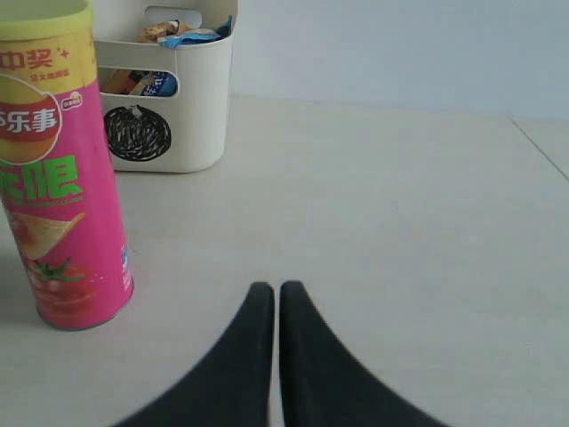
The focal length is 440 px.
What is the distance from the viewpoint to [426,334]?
0.332 metres

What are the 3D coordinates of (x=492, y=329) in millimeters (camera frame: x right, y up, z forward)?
(161, -103, 340)

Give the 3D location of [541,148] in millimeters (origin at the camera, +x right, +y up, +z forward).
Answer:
(347, 63, 594)

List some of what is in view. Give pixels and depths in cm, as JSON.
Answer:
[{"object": "upright pink tube", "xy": [59, 170], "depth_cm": 24.0}]

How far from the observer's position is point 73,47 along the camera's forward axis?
0.220 meters

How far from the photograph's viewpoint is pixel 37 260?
0.884 feet

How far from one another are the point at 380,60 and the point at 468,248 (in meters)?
0.320

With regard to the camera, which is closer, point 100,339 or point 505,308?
point 100,339

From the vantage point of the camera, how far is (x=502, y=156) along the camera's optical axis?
56.7 centimetres

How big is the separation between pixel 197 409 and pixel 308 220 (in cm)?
37.1

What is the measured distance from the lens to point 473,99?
651mm

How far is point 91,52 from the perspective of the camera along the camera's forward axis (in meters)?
0.231

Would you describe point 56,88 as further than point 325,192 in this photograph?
No

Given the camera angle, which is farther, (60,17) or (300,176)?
(300,176)

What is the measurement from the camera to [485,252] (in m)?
0.412

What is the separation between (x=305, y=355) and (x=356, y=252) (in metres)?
0.325

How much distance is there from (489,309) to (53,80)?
34.5 centimetres

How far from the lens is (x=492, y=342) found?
330 mm
